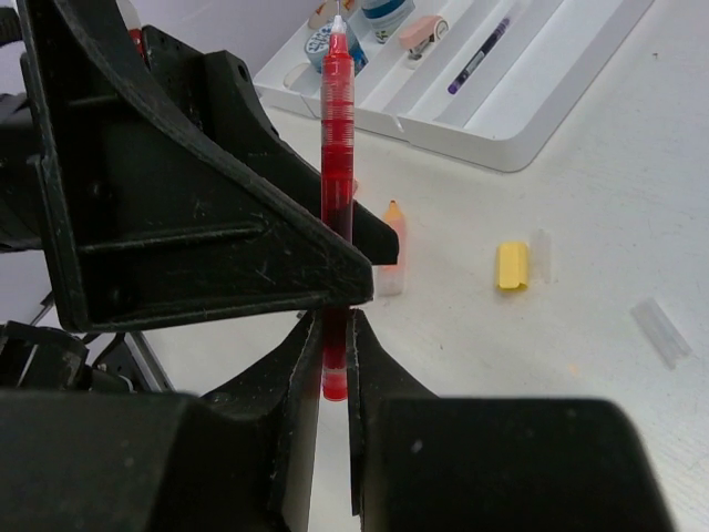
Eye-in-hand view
Input: Q: distance between pixel [651, 348] and pixel [598, 68]? Measure in cm.
Output: Roughly 27.1 cm.
Input: Q: distance between pixel [120, 203] and pixel [149, 300]? Measure in cm.
Output: Roughly 2.9 cm.
Input: Q: distance between pixel [106, 387] and pixel [340, 479]? Measure in cm.
Output: Roughly 26.2 cm.
Input: From this vantage point, how far off is pixel [106, 387]? Measure in cm.
Output: Roughly 42.8 cm.
Input: Tell me if pixel [651, 348] is farther away than pixel [156, 264].
Output: Yes.
